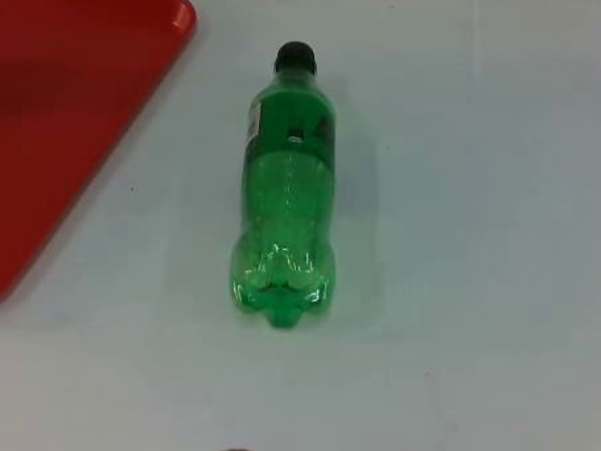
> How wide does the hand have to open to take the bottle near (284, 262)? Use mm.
56
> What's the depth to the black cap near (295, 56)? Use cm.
59.5
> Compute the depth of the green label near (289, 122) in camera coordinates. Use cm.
51.4
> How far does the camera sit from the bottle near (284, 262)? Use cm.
45.0
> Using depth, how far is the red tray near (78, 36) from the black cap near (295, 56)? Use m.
0.202
